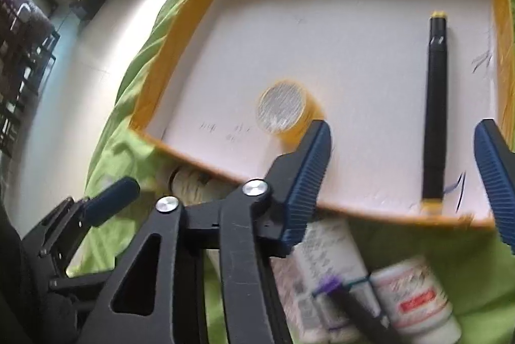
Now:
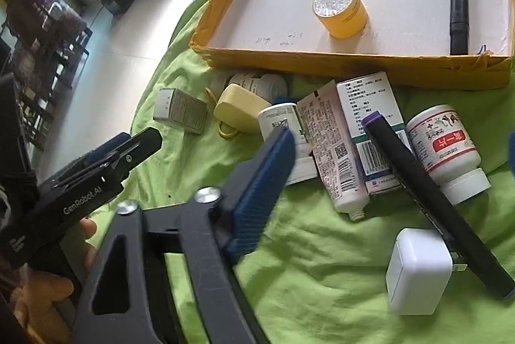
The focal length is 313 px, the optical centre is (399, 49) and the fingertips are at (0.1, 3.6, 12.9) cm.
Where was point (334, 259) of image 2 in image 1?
out of view
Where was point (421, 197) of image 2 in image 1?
out of view
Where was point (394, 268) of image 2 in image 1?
out of view
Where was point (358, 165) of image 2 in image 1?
[319, 312]
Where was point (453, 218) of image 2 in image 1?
out of view
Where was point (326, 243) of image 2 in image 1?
out of view
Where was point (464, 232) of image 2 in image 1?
out of view
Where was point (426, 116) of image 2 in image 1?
[392, 277]
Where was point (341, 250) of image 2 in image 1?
out of view
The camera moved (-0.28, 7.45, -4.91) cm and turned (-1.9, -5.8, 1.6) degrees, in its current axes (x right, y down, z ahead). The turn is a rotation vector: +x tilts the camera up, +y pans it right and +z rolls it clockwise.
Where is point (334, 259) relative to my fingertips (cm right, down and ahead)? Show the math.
Match in image 1: out of view, so can't triangulate
Depth: about 16.3 cm
Right of the camera: about -4.1 cm
Down from the camera: about 13.3 cm
Offset = (right, down, depth) - fingertips = (-4.1, 13.3, 16.3) - (0.1, 3.6, 12.9) = (-4.2, 9.7, 3.4) cm
If I closed now, would that point be between the fingertips? no
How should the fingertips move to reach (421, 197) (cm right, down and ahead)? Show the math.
Match in image 1: out of view, so can't triangulate
Depth: about 15.9 cm
Right of the camera: about 1.2 cm
Down from the camera: about 8.2 cm
Offset = (right, down, depth) - fingertips = (1.2, 8.2, 15.9) - (0.1, 3.6, 12.9) = (1.1, 4.6, 3.0) cm
If I closed now, would that point be between the fingertips? no
